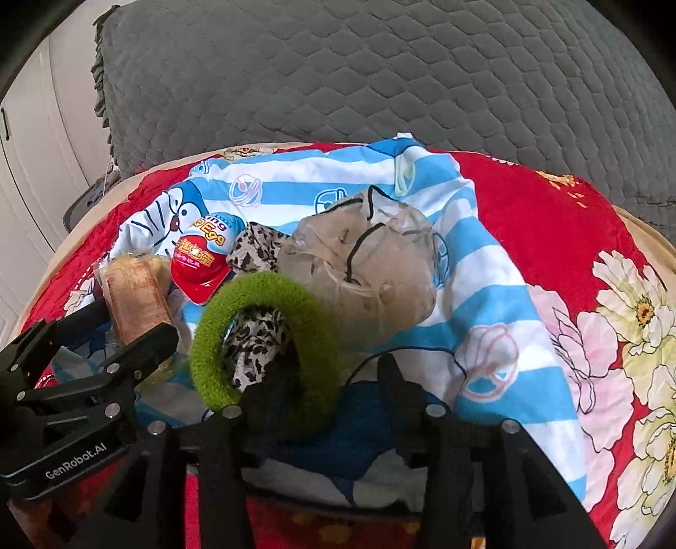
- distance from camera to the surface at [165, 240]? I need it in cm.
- 23.0 centimeters
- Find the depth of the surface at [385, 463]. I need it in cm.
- 10.0 centimeters
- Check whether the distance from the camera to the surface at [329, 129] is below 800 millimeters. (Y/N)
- Y
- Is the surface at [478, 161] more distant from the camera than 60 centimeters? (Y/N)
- N
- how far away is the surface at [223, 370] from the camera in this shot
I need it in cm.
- 11.9 centimeters
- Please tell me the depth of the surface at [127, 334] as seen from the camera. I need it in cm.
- 12.0 centimeters
